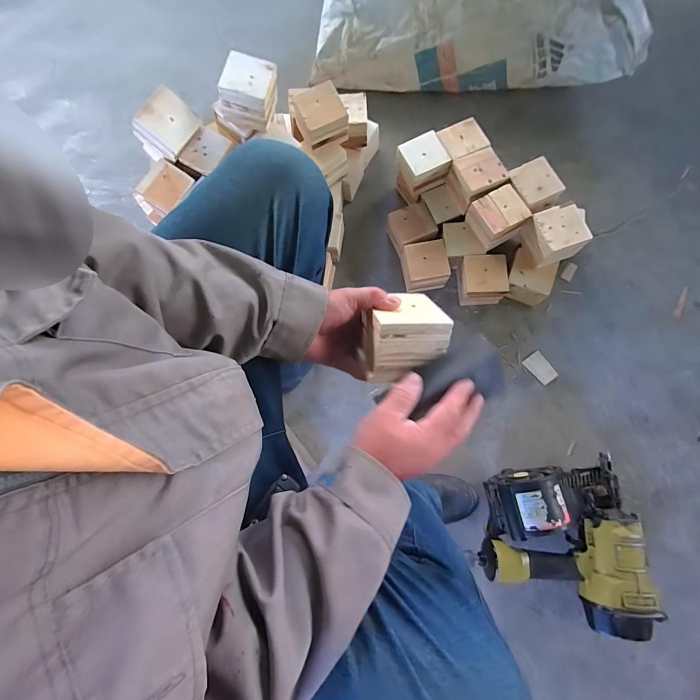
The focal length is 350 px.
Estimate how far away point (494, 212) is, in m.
0.745
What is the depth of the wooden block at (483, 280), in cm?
83.6
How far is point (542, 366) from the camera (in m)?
0.814
